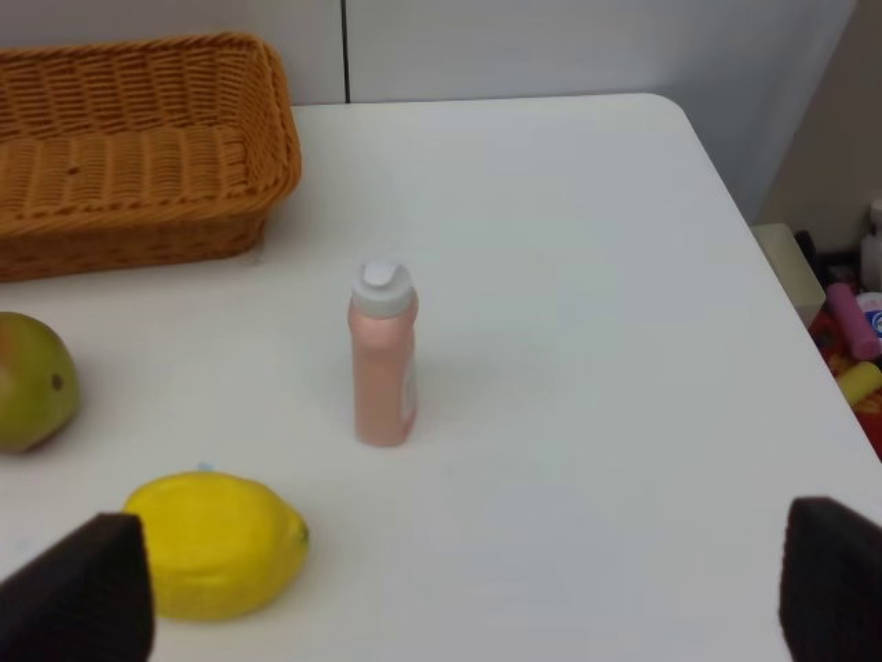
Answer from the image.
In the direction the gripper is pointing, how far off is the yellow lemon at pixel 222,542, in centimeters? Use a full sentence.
Along the gripper's pointing direction, the yellow lemon at pixel 222,542 lies ahead of the fingertips by 19.1 centimeters.

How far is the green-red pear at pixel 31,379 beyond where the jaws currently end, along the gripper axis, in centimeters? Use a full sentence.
The approach-axis offset between the TCP and the green-red pear at pixel 31,379 is 27.2 centimeters.

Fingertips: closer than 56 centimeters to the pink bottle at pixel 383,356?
yes

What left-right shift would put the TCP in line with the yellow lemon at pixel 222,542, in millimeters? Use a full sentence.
In the left-right direction, the yellow lemon at pixel 222,542 is displaced from the claw by 96 millimeters left.

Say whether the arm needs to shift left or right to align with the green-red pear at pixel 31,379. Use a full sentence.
Measured against the claw, the green-red pear at pixel 31,379 lies left.

